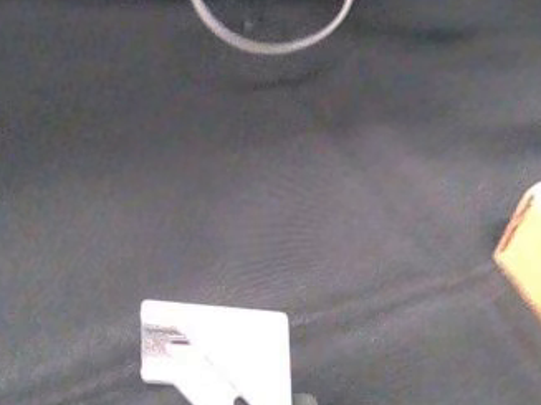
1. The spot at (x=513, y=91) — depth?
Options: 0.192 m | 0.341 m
0.341 m
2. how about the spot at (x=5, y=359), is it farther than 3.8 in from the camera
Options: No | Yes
Yes
